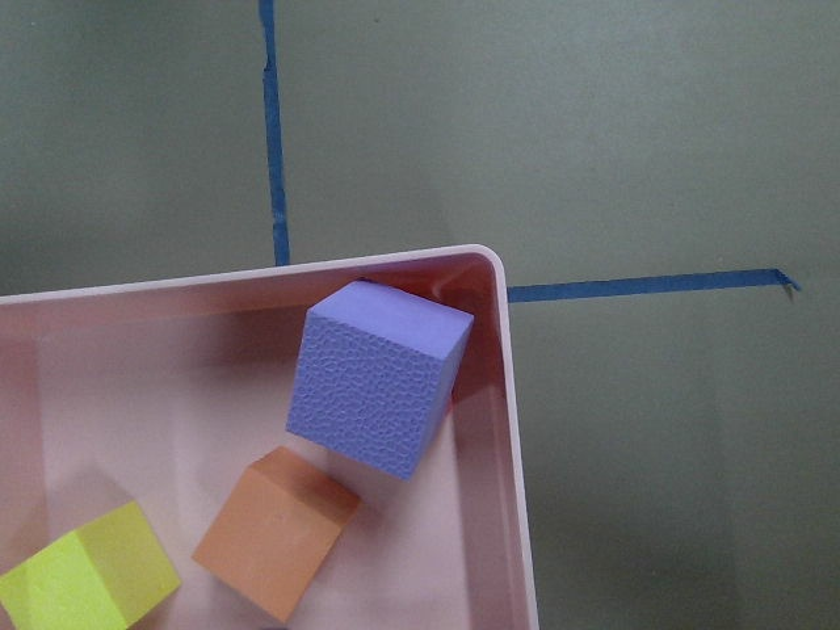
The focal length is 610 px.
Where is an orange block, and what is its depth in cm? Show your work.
Position in the image: (278, 525)
Edges: (237, 590), (314, 467)
Apparent size = √((314 - 237)² + (590 - 467)²) = 145 px
True size ≈ 8.0 cm
Distance = focal length × true size / apparent size = 610 × 8.0 / 145 = 33.7 cm
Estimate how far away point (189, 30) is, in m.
0.414
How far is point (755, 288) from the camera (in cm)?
36.9
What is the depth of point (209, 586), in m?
0.395
